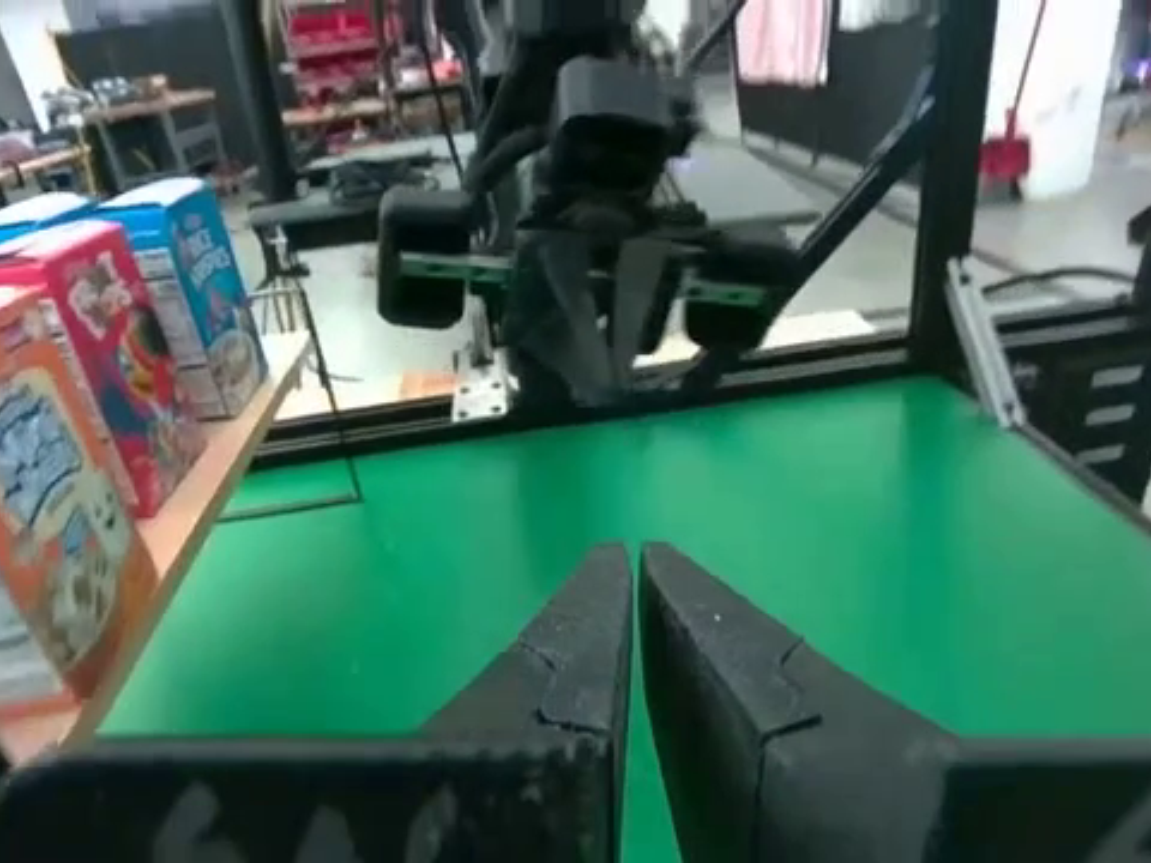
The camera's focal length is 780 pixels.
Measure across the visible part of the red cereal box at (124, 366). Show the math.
Actual span ≈ 13.0 cm
Endpoints: (12, 240), (200, 453)
Span in the image = √((200 − 12)² + (453 − 240)²) = 284 px
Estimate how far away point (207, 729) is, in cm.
43.1
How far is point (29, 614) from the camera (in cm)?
23.2
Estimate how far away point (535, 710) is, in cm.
6.1
